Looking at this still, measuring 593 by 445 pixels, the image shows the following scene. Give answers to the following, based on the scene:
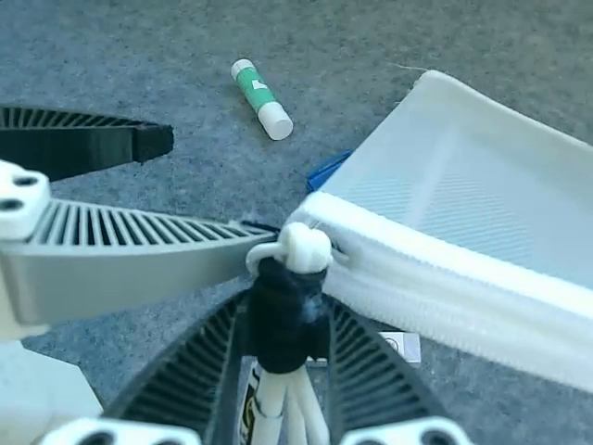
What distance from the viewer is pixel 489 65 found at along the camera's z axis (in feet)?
1.120

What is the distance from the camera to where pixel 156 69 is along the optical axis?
1.340ft

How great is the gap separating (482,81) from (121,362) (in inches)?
12.88

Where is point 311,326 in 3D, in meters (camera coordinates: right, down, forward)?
(0.001, 0.029, 0.116)

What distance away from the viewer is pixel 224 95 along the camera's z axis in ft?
1.221

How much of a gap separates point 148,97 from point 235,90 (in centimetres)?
8.4

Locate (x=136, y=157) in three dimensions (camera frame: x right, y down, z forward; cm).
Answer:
(-6.9, -2.6, 16.8)

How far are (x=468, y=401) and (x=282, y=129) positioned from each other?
0.220 meters

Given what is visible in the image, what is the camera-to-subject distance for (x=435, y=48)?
36.2cm

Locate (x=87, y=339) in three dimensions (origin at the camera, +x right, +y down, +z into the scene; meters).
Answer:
(-0.138, 0.073, 0.261)

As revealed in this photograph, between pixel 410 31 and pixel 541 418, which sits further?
pixel 410 31

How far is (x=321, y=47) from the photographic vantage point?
387mm

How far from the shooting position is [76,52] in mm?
447

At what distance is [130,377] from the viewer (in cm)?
24.5

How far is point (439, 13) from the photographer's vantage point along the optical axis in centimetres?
38.7

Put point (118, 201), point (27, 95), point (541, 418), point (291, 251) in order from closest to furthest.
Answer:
point (291, 251) → point (541, 418) → point (118, 201) → point (27, 95)

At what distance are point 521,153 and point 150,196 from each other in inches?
10.49

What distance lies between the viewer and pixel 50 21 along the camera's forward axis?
19.38 inches

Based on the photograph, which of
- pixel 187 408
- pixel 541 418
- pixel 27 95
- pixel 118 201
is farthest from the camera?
pixel 27 95

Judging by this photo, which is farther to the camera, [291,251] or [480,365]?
[480,365]

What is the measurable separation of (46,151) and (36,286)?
0.075 m

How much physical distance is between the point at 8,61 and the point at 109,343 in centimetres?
38.6

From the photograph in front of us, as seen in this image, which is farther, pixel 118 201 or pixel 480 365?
pixel 118 201
